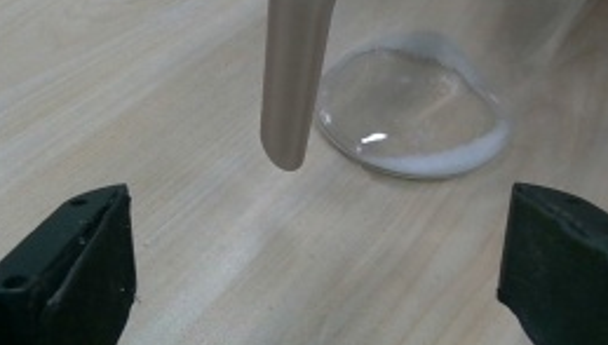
**How far away from the viewer does point (259, 296) sit (mm)?**
about 152 millimetres

**Where along the depth axis is the jug at (437, 45), counting from the camera (mm)?**
about 233 millimetres

**I want the one farther from the camera, point (435, 88) or point (29, 249).**
point (435, 88)

**How far away does point (43, 151) sit from the point where this was shot (mm)?**
about 179 millimetres

**camera to point (564, 341) distance pls
Measure in mm.**
about 82 millimetres

